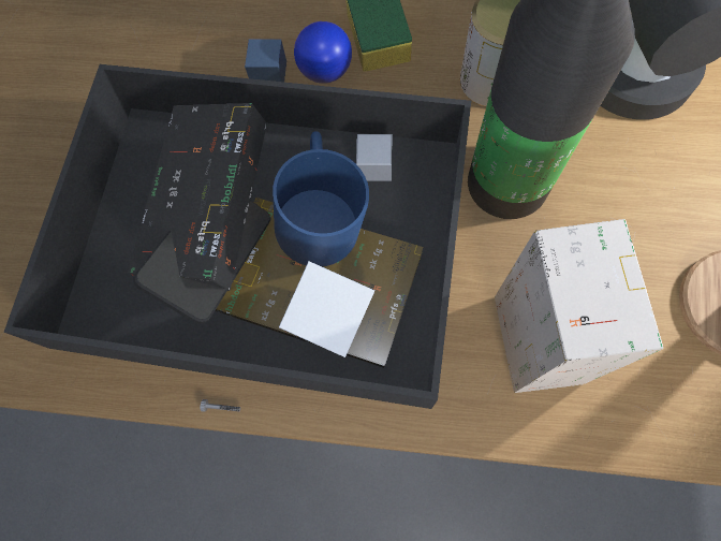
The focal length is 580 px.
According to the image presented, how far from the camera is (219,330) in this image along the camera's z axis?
0.595m

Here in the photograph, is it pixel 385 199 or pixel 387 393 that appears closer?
pixel 387 393

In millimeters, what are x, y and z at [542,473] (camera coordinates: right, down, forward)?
(373, 417, 1199)

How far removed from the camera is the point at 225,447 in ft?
4.081

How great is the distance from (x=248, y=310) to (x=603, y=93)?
1.223ft

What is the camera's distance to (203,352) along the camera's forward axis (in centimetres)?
58.8

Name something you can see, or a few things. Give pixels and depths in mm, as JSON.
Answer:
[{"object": "block", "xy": [374, 156], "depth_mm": 611}, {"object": "mug", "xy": [319, 205], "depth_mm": 608}, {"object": "cube", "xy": [326, 309], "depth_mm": 507}]

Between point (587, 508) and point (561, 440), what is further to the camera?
point (587, 508)

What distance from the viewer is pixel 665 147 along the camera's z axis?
0.643 meters

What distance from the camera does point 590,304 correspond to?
41.1 cm

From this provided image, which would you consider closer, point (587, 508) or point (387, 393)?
point (387, 393)

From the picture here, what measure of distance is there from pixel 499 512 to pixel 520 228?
78.1 centimetres

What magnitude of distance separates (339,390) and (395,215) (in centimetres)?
20.2

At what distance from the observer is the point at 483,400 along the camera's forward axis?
564 millimetres

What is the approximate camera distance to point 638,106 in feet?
2.071

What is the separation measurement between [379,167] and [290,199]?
0.100 metres

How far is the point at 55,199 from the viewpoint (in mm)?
572

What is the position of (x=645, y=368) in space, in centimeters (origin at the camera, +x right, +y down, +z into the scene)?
(27.5, 9.5, 56.7)
